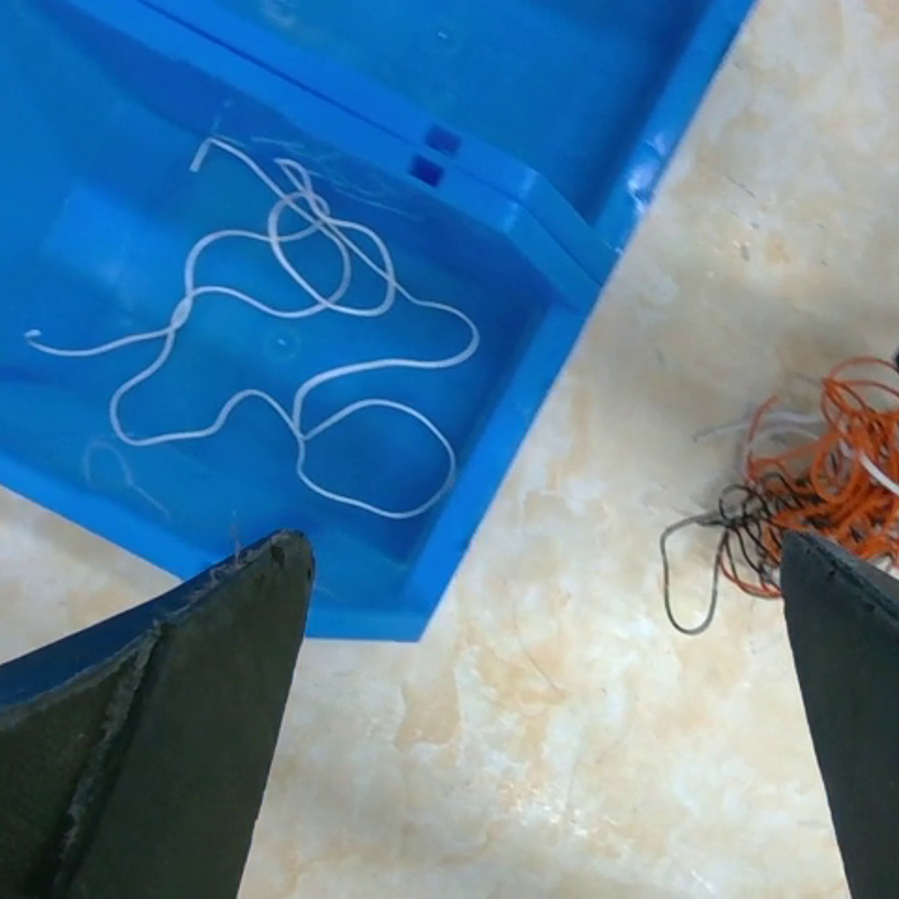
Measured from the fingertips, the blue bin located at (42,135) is 297 millimetres away.
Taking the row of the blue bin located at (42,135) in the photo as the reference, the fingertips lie below it.
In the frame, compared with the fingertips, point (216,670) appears lower.
